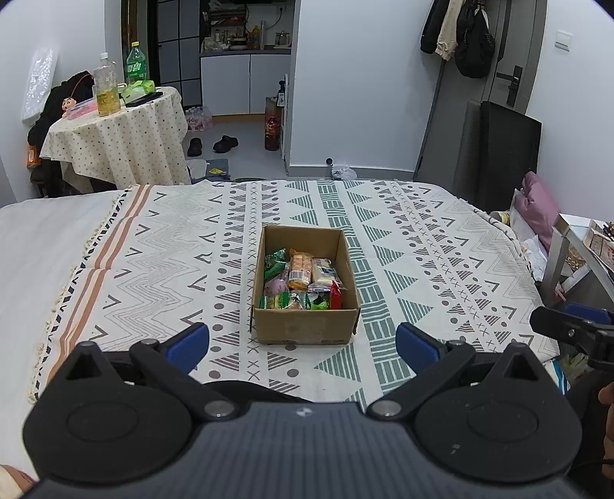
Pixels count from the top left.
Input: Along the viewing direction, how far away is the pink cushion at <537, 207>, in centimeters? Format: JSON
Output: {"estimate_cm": 65.9}
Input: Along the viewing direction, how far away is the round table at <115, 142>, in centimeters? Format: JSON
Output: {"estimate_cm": 74.5}
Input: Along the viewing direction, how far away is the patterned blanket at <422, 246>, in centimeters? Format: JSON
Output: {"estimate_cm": 67.5}
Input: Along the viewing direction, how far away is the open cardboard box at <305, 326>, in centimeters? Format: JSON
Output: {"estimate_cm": 41.1}
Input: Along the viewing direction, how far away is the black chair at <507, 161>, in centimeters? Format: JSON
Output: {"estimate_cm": 80.4}
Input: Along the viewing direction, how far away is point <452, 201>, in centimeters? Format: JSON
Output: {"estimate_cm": 82.2}
